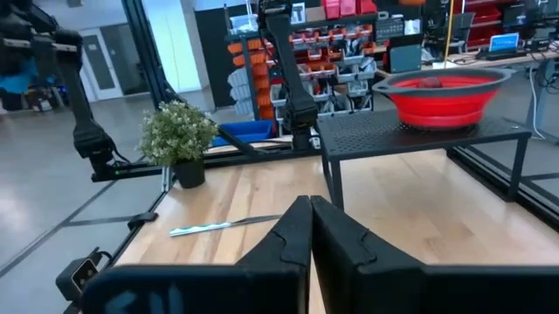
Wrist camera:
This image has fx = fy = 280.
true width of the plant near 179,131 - 16 cm
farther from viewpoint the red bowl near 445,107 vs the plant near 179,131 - the plant
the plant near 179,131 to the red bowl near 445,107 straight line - 53 cm
